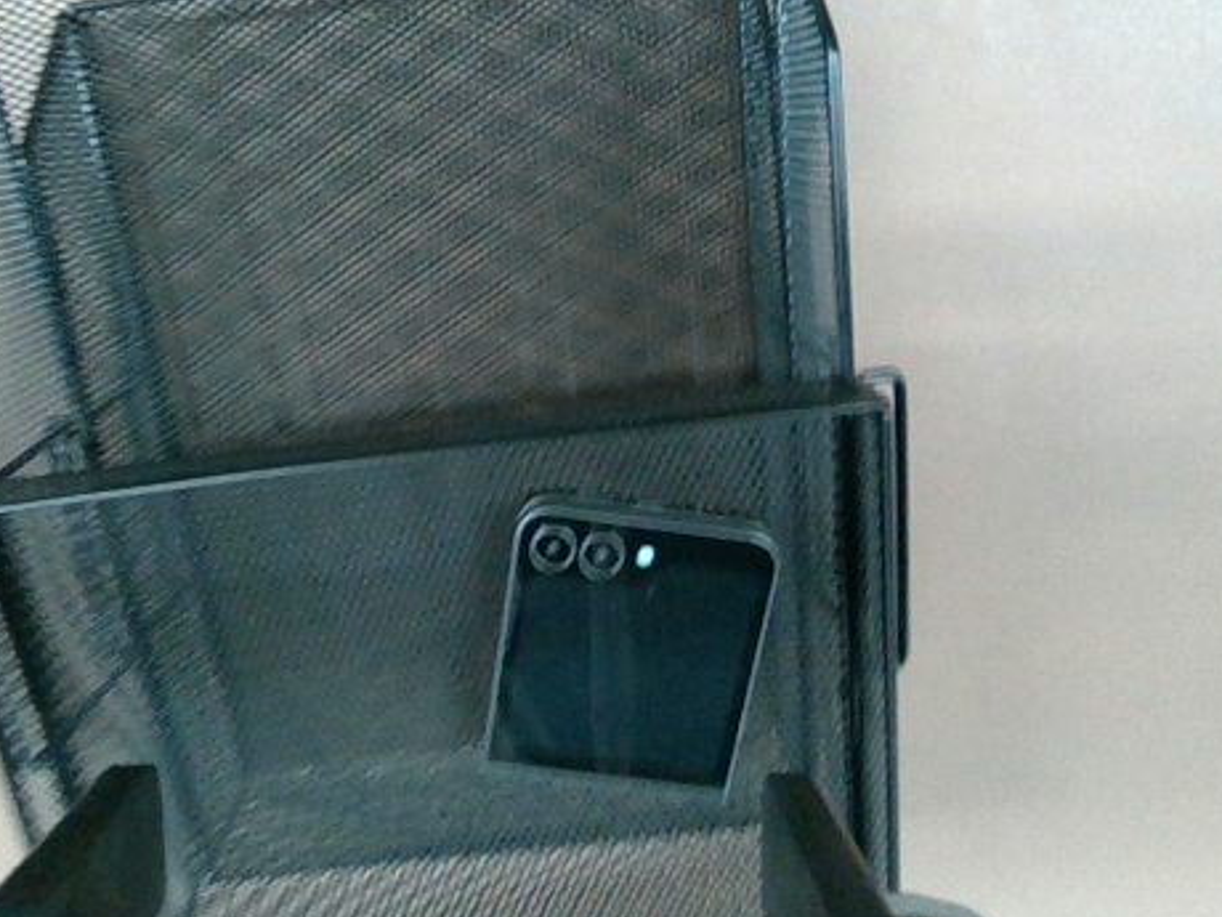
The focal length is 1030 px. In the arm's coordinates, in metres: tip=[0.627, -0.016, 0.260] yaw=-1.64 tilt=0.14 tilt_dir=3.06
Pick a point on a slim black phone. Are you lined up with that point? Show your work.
Slim black phone: pixel (636, 607)
Where the gripper would land: (497, 520)
Offset right in the picture ≈ 0.039 m
Offset up in the picture ≈ -0.020 m
Picture right, in the arm's axes = (cos(yaw), sin(yaw)) = (cos(-1.64), sin(-1.64)) = (-0.069, -0.998)
Picture up, in the arm's axes = (-sin(yaw), cos(yaw)) = (0.998, -0.069)
Move = offset right × picture right + offset up × picture up = 0.039 × (-0.069, -0.998) + (-0.020) × (0.998, -0.069) = (-0.023, -0.038) m
Target = tip + move = (0.627, -0.016) + (-0.023, -0.038) = (0.604, -0.054) m
Length of the move = √((-0.023)² + (-0.038)²) = 0.044 m
Lined up (within 0.02 m)? 0.044 ≥ 0.02, so no
